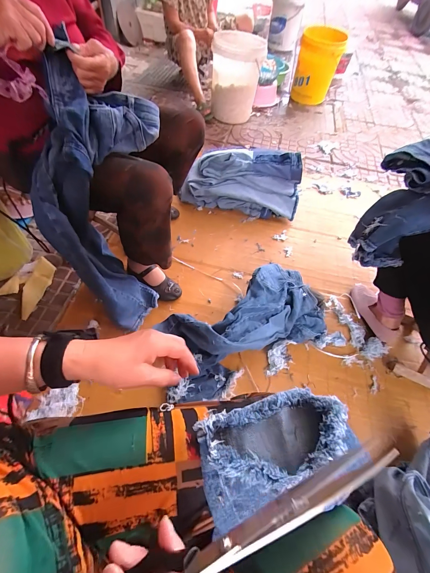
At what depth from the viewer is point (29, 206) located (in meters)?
1.018

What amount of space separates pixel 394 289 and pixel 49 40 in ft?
3.251

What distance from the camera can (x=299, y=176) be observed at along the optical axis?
1.058 m

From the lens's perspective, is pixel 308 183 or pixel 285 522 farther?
pixel 308 183

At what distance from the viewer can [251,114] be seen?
1642mm

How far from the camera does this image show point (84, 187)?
55.6 centimetres

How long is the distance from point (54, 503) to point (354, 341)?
2.782 feet

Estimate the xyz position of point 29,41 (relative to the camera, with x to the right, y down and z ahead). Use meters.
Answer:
(-0.295, -0.389, 0.403)

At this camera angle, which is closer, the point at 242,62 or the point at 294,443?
the point at 294,443

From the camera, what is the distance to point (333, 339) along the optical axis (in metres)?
0.804

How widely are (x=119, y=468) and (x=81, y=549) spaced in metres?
0.069

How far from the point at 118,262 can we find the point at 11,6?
0.572m

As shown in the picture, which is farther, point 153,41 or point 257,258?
point 153,41

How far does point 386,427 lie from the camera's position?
73.0cm

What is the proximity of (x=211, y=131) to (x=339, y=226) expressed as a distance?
3.174 ft

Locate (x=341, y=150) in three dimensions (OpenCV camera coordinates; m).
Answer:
(0.751, -0.812, 1.510)

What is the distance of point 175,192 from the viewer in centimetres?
97.5

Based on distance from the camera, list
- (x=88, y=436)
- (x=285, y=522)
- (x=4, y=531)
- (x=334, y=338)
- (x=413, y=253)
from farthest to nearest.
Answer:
(x=334, y=338) → (x=413, y=253) → (x=88, y=436) → (x=4, y=531) → (x=285, y=522)

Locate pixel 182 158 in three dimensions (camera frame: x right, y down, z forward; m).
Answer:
(-0.106, -0.422, 0.833)

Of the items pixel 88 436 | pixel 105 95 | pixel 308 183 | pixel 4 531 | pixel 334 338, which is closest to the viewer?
pixel 4 531

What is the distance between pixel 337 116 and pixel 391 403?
1.830 meters

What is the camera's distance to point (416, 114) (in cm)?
194.1

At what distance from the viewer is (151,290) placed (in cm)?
84.5
